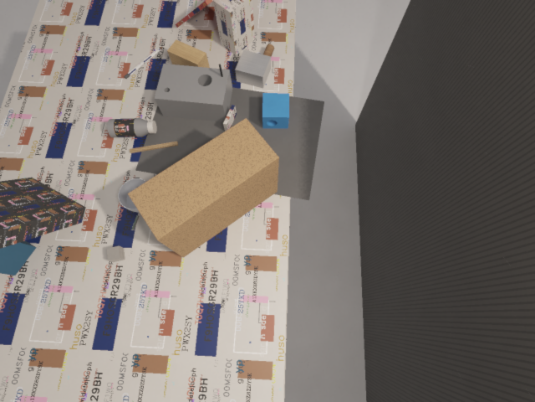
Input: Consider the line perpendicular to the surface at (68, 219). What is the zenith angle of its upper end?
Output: about 90 deg
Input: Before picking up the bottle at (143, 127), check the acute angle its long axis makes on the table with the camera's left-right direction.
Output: about 2 deg
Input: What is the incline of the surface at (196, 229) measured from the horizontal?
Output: about 90 deg
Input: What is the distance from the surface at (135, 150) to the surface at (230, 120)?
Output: about 243 mm
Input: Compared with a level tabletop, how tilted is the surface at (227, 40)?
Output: about 90 deg
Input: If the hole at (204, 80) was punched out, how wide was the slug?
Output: about 34 mm
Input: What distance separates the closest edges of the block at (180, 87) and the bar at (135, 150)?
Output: about 69 mm
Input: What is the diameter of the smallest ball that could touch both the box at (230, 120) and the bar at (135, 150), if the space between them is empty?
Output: about 119 mm
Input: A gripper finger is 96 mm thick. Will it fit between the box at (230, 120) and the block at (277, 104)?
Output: no
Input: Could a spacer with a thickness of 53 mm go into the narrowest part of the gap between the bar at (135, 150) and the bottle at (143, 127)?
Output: no
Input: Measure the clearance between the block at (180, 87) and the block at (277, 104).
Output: about 86 mm
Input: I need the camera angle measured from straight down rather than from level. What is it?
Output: about 19 deg
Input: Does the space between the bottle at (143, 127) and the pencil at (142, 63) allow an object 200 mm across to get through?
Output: no
